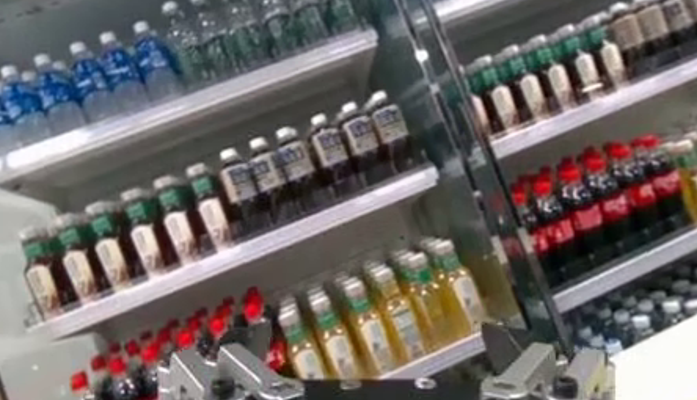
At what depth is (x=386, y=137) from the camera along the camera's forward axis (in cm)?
113.6

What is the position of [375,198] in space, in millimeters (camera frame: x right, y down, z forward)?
(58, -3, 1080)

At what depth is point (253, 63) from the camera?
115.5 centimetres

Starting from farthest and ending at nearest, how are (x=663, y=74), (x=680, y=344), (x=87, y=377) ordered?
(x=663, y=74), (x=87, y=377), (x=680, y=344)

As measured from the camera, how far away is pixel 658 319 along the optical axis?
1182 mm

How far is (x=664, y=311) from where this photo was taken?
1170mm

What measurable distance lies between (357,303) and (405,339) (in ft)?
0.41

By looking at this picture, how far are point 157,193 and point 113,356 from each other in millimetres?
348

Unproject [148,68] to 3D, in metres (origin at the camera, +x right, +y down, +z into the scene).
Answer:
(-0.430, -0.283, 1.111)

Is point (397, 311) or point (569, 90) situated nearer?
point (397, 311)

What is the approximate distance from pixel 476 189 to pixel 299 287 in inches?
22.23

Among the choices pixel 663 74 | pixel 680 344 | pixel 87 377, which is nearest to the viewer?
pixel 680 344

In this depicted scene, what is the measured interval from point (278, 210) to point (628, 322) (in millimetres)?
822

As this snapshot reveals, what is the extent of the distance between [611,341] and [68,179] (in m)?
1.30

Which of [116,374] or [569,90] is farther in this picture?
[569,90]

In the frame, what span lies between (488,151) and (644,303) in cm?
58.3

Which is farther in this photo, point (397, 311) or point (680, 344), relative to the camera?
point (397, 311)

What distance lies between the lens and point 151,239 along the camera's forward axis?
1.04 metres

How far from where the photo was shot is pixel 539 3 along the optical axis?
1.39 meters

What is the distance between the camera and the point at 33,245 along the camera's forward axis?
1.02m

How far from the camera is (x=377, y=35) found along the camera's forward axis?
1.14 metres

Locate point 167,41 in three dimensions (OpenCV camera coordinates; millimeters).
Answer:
(-415, -363, 1186)

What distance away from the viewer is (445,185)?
3.664 ft
